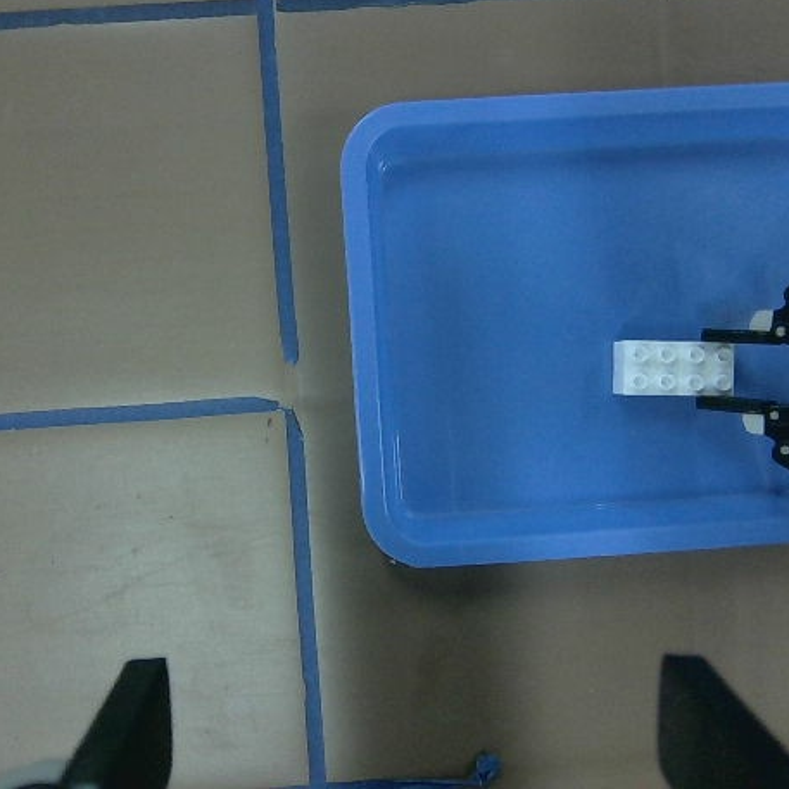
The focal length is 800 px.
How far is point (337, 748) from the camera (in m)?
0.492
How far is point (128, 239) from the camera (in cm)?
48.9
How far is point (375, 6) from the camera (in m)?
0.491
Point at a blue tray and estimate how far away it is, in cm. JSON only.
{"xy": [527, 232], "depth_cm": 49.1}
